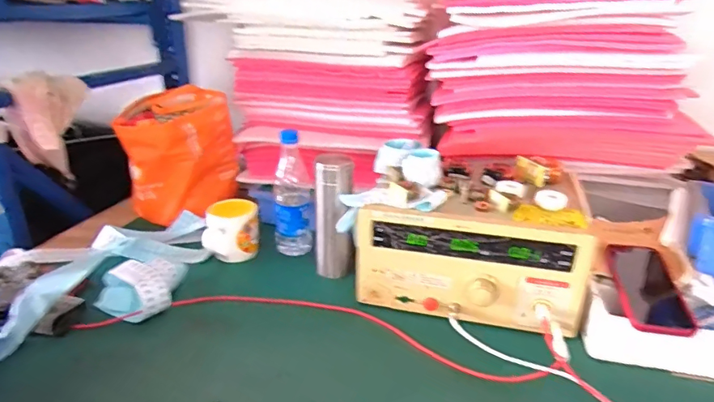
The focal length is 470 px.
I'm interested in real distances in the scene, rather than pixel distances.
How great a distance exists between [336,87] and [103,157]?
0.595 metres

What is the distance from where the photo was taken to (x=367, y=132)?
967 millimetres

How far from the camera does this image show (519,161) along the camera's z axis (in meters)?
0.777

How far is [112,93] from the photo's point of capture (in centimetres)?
106.6

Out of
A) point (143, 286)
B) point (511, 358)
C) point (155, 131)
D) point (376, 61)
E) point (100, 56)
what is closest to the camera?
point (511, 358)

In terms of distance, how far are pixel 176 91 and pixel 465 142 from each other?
0.612 m

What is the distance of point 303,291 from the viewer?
0.881m

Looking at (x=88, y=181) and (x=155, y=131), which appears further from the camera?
(x=88, y=181)

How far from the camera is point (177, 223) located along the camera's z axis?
92.7 centimetres

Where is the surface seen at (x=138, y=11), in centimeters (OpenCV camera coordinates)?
(-55.0, -47.5, 118.8)

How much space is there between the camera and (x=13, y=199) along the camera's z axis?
84.9 cm

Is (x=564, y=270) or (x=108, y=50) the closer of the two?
(x=564, y=270)

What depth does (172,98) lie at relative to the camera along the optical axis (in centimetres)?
97.7

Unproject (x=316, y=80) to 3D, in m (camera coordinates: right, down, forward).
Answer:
(-0.087, -0.255, 1.003)

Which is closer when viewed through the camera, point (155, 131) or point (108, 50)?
point (155, 131)

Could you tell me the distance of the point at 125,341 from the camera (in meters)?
0.647

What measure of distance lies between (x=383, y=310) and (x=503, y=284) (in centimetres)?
18.5

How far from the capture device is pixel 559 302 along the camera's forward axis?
0.644 metres

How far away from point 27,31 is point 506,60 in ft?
2.690

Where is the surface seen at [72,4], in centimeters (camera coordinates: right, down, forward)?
(-56.2, -38.7, 93.4)

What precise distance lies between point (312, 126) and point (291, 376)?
0.568m

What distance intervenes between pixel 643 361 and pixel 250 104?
847 millimetres

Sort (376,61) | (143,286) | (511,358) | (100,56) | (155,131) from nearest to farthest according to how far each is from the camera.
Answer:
(511,358), (143,286), (155,131), (376,61), (100,56)
